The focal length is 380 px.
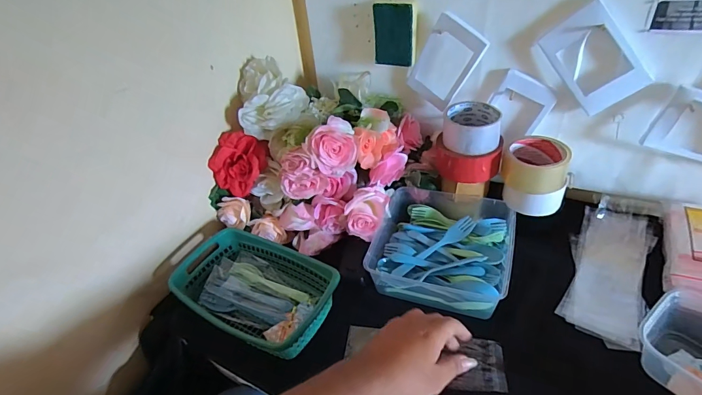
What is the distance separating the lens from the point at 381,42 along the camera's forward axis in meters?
0.663

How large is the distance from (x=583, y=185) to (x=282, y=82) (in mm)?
552

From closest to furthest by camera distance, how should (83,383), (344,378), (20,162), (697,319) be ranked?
(344,378) → (20,162) → (697,319) → (83,383)

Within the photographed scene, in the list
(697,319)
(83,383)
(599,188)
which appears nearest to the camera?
(697,319)

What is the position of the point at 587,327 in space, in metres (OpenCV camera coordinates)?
(0.313, 0.173, 0.501)

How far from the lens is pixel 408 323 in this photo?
435 millimetres

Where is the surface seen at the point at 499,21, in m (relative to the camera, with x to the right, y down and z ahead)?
(0.230, -0.273, 0.587)

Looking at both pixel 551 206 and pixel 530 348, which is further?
pixel 551 206

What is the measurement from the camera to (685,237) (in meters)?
0.529

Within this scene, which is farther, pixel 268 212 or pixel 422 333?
pixel 268 212

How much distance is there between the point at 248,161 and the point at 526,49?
0.485m

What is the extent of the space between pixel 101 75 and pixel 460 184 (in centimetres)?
54.3

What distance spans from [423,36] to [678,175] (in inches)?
17.77

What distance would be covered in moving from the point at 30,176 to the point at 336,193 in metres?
0.407

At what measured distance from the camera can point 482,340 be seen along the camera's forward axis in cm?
50.7

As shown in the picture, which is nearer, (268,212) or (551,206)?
(551,206)

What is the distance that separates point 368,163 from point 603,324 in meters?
0.399

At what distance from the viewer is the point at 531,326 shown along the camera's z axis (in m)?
0.518

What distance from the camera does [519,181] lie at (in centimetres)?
58.3

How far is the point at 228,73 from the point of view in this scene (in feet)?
2.162

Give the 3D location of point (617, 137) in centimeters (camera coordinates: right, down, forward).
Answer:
(40.5, -9.1, 57.5)

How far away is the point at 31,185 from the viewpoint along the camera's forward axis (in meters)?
0.430

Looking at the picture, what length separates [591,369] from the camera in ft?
1.541
